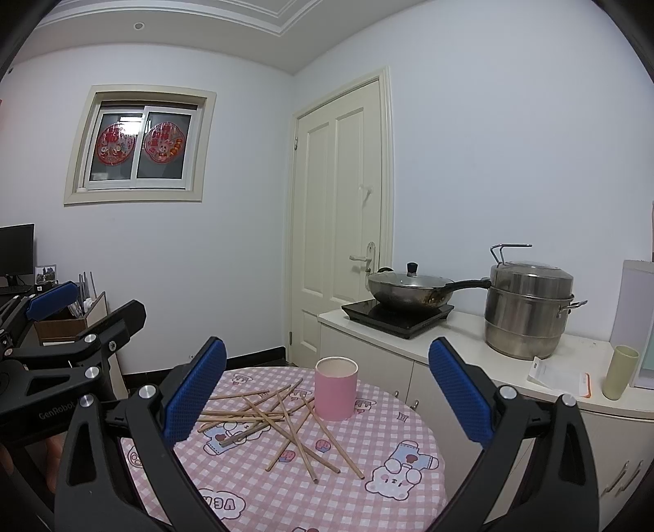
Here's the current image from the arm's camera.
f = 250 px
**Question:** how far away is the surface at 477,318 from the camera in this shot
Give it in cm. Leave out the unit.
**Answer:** 84.1

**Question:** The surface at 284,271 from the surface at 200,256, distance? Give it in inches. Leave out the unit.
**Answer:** 26.7

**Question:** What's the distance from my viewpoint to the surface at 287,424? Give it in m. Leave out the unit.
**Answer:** 0.407

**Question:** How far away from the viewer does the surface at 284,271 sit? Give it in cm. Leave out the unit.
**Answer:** 198.8

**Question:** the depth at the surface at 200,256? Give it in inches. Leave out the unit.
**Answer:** 62.0

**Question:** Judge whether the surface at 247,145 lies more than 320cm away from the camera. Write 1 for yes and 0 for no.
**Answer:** 0

